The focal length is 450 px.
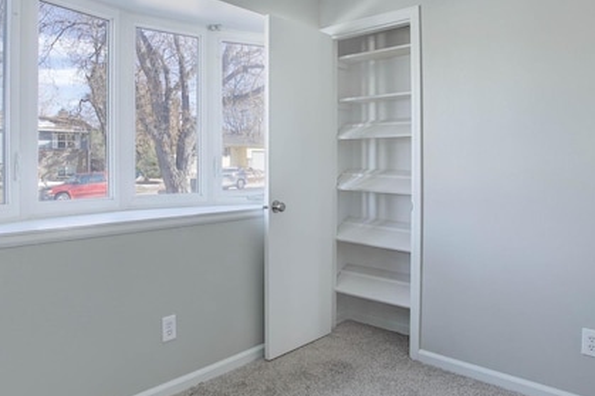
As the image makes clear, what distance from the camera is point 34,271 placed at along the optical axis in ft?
5.76

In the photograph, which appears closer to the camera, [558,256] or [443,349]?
[558,256]

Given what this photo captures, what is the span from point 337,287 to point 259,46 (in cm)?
174

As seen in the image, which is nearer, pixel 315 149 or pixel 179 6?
pixel 179 6

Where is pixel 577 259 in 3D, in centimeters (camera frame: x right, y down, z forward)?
(130, 28, 220)

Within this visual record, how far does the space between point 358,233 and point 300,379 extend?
1.05 meters

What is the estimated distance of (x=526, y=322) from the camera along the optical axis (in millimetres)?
2364

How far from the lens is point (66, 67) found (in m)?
2.14

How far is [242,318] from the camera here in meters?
2.63

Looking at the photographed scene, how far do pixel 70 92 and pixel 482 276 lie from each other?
234 centimetres

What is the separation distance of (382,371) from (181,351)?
111cm

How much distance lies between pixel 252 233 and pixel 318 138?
29.8 inches

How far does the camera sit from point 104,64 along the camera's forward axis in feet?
7.61

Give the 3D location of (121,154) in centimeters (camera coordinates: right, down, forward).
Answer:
(-97, -24, 239)

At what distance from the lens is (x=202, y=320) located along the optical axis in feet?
7.93

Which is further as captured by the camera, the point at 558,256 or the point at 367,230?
the point at 367,230

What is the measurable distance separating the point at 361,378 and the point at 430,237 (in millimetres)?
861

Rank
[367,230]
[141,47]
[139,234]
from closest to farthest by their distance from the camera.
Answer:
[139,234] → [141,47] → [367,230]

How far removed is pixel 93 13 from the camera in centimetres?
222

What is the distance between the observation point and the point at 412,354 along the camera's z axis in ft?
9.07

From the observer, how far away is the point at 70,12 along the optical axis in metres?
2.14

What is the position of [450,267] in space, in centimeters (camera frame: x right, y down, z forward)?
(85, 38, 260)

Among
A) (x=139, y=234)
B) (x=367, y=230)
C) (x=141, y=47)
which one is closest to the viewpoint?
(x=139, y=234)
